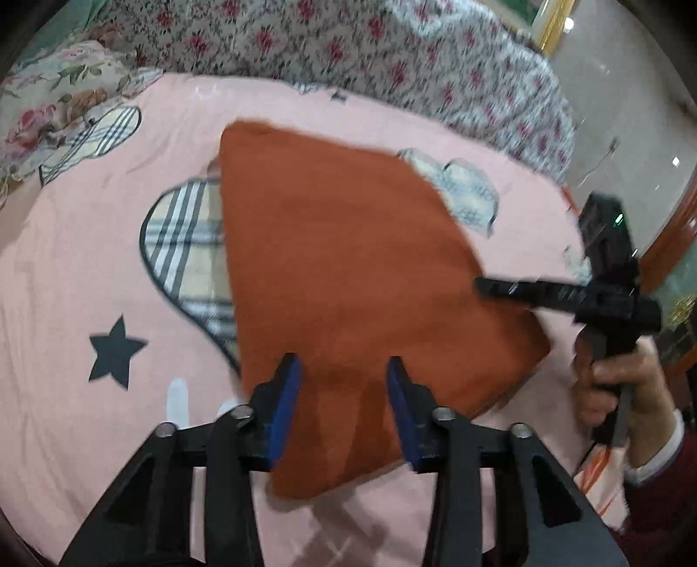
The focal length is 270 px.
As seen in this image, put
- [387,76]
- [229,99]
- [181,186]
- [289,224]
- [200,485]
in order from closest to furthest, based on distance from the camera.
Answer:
[200,485], [289,224], [181,186], [229,99], [387,76]

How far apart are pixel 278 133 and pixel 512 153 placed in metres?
0.704

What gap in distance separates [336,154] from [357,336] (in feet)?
0.668

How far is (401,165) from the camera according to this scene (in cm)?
28.6

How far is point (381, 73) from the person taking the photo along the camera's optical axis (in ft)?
1.386

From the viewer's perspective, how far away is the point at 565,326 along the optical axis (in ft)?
0.789

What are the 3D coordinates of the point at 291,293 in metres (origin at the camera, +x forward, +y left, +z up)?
(0.144, 0.028, 0.000)

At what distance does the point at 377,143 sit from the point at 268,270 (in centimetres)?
34.3

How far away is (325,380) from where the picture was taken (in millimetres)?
127

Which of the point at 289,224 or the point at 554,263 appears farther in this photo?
the point at 554,263

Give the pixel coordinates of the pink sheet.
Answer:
(87, 262)

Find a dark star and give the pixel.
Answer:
[114,353]

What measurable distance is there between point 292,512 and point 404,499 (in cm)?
6.6

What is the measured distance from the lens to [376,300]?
158mm

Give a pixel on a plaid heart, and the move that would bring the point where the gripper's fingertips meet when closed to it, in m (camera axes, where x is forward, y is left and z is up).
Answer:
[183,244], offset (0.048, 0.122, 0.072)

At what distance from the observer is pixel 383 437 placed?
121 millimetres

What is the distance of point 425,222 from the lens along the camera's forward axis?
22.9cm

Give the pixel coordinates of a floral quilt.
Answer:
(349, 57)

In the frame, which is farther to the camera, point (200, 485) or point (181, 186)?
point (181, 186)

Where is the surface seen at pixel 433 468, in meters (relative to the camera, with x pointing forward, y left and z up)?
(0.064, -0.027, -0.051)

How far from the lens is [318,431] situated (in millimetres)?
116
